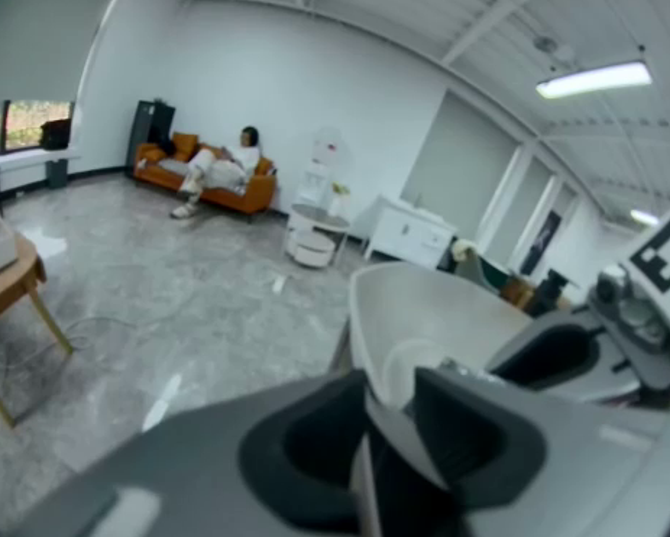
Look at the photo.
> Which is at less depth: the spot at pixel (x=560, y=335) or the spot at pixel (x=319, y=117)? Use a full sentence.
When the spot at pixel (x=560, y=335) and the spot at pixel (x=319, y=117) are compared by distance to the camera, the closer is the spot at pixel (x=560, y=335).
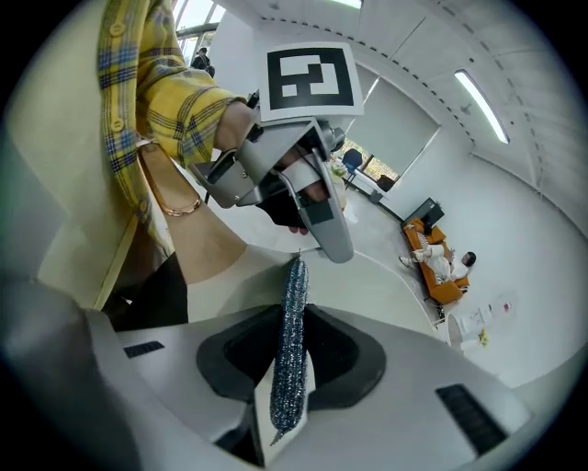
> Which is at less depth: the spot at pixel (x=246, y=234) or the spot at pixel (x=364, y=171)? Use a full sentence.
When the spot at pixel (x=246, y=234) and the spot at pixel (x=364, y=171) are compared by distance to the camera, the closer is the spot at pixel (x=246, y=234).
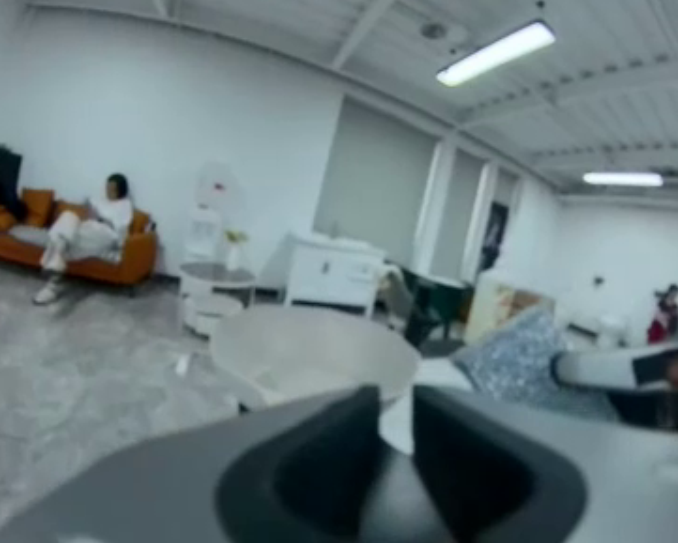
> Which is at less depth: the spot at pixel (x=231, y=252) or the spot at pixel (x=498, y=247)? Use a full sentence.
When the spot at pixel (x=231, y=252) and the spot at pixel (x=498, y=247) are compared by distance to the camera, the closer is the spot at pixel (x=231, y=252).
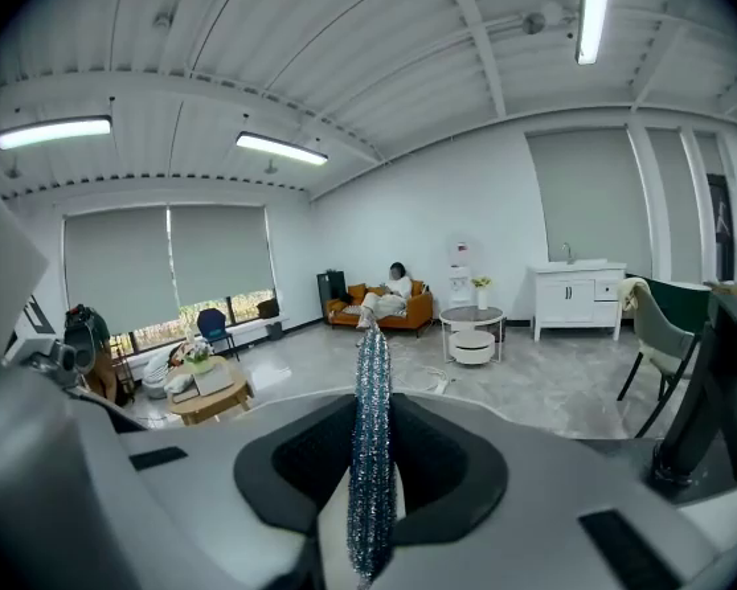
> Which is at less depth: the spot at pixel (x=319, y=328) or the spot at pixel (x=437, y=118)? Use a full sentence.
When the spot at pixel (x=319, y=328) and the spot at pixel (x=437, y=118) are compared by distance to the camera, the closer is the spot at pixel (x=437, y=118).
